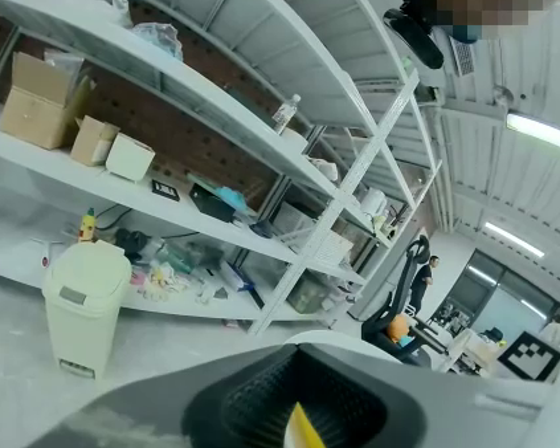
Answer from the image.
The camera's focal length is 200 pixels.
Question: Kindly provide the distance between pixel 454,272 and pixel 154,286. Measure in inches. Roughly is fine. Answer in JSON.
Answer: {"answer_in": 219}

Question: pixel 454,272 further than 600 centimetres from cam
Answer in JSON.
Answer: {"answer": false}

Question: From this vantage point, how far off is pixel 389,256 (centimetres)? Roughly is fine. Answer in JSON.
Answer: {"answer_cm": 229}

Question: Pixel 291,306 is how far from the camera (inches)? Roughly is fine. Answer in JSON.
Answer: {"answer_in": 53}

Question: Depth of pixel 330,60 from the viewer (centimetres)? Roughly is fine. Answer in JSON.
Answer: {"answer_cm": 68}

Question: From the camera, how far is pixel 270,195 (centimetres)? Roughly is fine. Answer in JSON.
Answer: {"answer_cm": 147}

